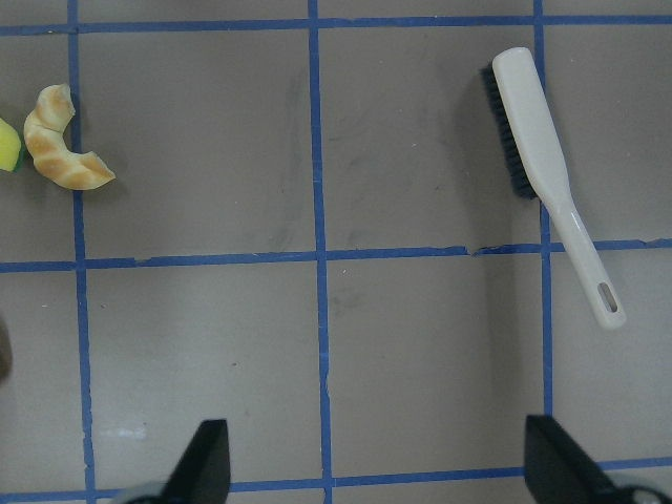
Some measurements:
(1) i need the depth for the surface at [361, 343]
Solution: around 0.510 m
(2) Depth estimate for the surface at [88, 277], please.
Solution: around 0.496 m
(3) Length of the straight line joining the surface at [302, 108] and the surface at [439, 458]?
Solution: around 0.396 m
